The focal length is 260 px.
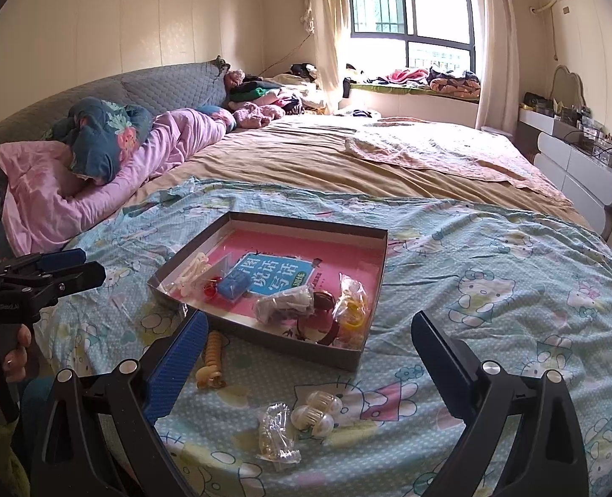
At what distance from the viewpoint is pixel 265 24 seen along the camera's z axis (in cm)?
218.2

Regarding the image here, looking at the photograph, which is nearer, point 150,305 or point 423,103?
point 150,305

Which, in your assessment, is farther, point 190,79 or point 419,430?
point 190,79

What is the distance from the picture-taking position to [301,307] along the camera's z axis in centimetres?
27.0

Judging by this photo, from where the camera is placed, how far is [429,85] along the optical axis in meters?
2.141

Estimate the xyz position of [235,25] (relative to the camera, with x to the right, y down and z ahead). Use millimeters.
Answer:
(-758, -2357, 1904)

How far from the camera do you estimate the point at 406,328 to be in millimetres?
275

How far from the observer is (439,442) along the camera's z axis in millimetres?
156

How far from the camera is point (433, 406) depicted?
19.3 centimetres

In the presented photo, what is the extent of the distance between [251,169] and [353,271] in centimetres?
57.0

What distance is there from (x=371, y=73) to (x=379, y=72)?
0.105 metres

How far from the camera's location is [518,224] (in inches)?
16.67

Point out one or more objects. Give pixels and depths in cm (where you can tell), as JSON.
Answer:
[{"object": "white ball clips", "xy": [316, 414], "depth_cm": 18.9}, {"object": "shallow cardboard tray", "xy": [269, 342], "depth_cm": 26.2}, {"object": "beige spiral clip", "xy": [212, 359], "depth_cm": 25.2}, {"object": "Hello Kitty sheet", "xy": [501, 259], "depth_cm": 34.3}, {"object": "clear packet", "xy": [278, 439]}]

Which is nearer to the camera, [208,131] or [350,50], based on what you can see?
[208,131]

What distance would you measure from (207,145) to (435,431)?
1403mm

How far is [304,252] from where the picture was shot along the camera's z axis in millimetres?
420

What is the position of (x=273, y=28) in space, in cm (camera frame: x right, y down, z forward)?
(-39.1, -255.2, 218.2)

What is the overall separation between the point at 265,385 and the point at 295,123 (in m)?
1.556
